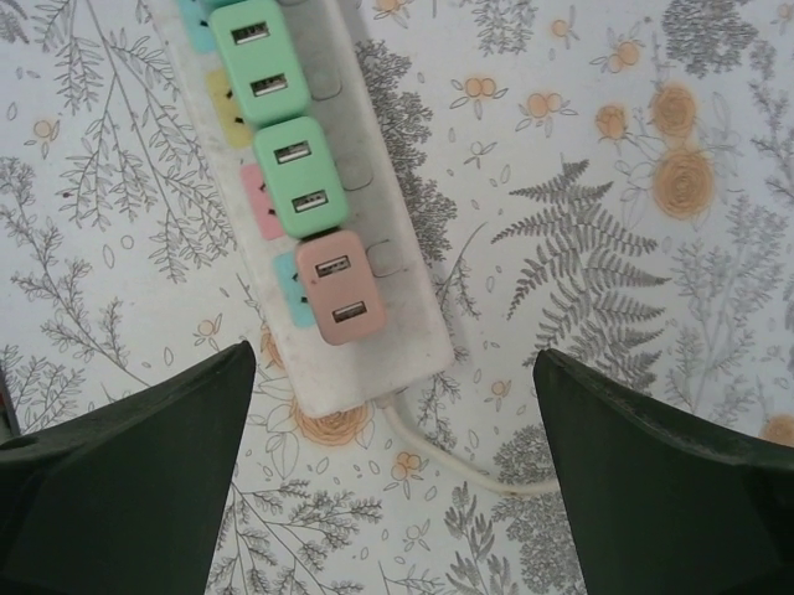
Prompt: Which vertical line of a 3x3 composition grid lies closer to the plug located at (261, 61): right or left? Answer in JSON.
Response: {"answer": "left"}

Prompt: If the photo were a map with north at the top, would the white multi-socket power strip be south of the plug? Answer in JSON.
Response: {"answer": "yes"}

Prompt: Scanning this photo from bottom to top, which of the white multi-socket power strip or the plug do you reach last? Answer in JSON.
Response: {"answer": "the plug"}

